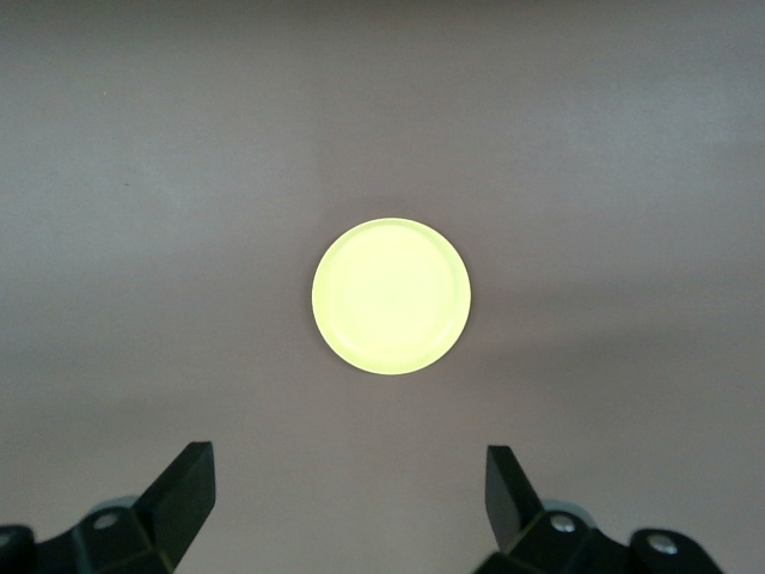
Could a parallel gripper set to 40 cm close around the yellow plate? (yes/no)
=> yes
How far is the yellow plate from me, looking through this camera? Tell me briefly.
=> 55 cm, roughly.
